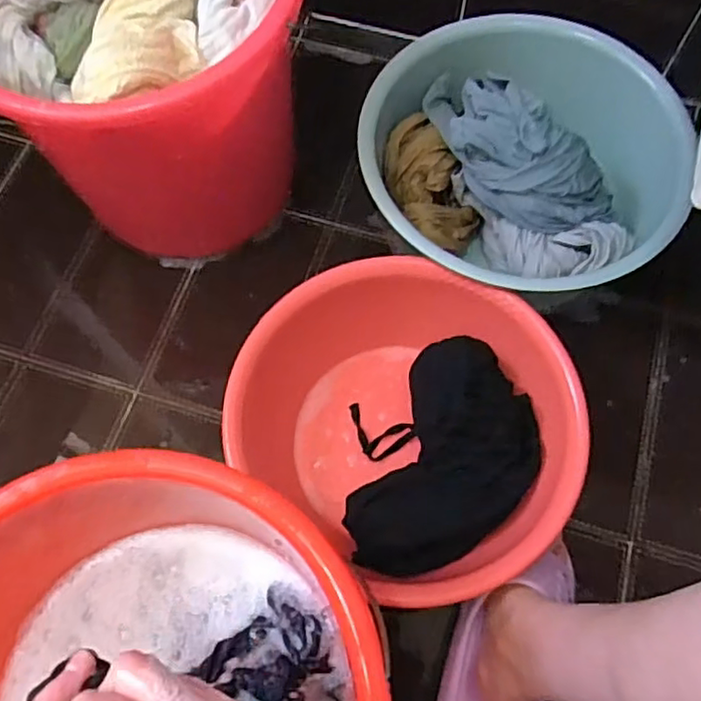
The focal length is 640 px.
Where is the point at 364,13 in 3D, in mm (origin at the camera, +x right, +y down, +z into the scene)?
(22, -544, 1054)

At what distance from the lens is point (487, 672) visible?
0.587m

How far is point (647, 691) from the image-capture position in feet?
1.197

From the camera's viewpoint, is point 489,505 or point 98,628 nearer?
point 98,628

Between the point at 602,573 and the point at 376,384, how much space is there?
33.8 centimetres

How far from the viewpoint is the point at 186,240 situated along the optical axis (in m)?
0.820

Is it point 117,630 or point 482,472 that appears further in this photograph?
point 482,472

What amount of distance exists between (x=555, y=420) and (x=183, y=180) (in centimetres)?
48.4

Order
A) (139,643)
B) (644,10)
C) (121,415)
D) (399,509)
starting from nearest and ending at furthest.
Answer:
(139,643) → (399,509) → (121,415) → (644,10)

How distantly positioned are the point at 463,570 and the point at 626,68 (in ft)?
2.041

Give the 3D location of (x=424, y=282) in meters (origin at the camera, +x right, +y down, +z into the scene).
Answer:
(0.082, -0.074, 0.711)

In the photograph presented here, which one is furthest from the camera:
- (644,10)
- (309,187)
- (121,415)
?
(309,187)

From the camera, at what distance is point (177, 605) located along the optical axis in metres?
0.561

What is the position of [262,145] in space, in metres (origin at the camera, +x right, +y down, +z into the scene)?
(-0.097, -0.229, 0.727)

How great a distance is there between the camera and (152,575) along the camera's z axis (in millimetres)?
569

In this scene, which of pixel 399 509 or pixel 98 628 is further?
pixel 399 509

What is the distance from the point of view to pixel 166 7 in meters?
0.636

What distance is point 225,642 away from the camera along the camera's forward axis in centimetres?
54.5

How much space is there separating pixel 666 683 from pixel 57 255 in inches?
32.23

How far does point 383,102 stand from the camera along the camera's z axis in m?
0.775

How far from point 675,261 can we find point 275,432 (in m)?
0.572

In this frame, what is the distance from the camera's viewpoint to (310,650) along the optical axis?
1.695 ft

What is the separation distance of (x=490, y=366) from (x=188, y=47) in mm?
447
